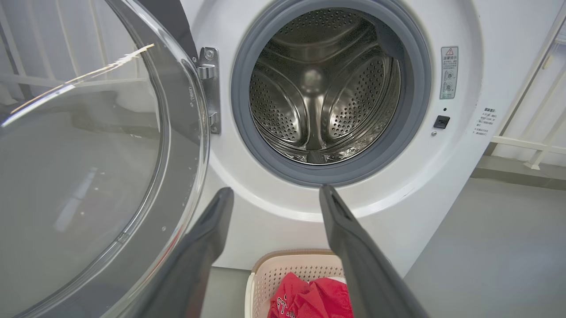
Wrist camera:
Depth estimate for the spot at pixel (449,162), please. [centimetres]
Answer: Maybe 37.0 centimeters.
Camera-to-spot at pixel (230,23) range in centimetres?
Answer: About 29.5 centimeters from the camera.
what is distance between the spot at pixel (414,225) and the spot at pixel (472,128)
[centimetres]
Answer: Roughly 21.8 centimeters.
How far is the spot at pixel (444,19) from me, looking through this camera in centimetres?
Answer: Around 28.3 centimeters.
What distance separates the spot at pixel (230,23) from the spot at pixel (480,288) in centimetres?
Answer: Estimated: 86.9 centimeters.
